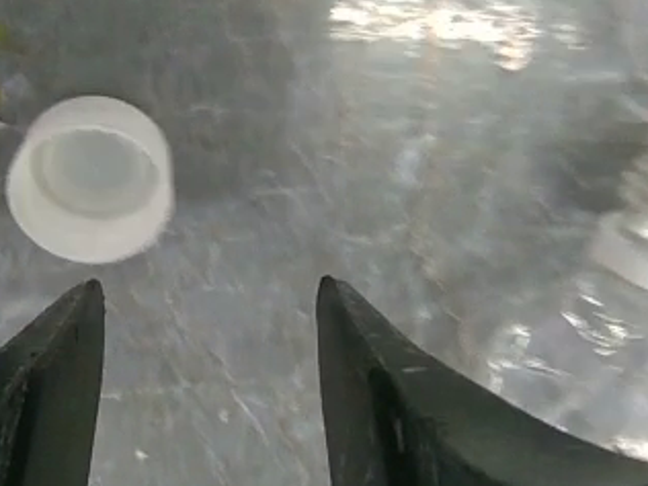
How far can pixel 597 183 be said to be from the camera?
0.181m

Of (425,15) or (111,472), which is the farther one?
(111,472)

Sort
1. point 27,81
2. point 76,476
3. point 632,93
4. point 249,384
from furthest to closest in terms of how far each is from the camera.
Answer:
1. point 249,384
2. point 632,93
3. point 27,81
4. point 76,476

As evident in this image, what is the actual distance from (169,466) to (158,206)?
0.088 meters

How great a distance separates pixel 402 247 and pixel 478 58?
46mm

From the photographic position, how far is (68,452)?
106 mm

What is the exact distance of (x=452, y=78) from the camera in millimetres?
161

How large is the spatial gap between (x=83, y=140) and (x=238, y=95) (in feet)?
0.104

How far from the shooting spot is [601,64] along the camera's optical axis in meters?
0.164

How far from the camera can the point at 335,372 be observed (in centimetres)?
12.2

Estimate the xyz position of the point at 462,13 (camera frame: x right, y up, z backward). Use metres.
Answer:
(0.026, 0.043, -0.153)

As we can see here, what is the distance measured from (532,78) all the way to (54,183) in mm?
97

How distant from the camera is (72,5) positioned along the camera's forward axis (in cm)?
14.0

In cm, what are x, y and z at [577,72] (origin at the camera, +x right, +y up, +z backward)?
(5.0, 3.4, -16.4)

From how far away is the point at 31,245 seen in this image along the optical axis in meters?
0.169

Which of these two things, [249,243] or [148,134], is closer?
[148,134]

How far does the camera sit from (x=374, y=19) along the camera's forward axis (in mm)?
151

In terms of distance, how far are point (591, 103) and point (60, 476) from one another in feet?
0.411

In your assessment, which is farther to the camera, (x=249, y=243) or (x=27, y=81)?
(x=249, y=243)

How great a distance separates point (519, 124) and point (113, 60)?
83 mm

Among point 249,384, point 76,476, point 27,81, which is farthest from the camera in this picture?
point 249,384

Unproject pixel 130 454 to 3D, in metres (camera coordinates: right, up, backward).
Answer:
(-0.052, -0.056, -0.212)

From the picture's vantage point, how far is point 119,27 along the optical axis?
144 millimetres
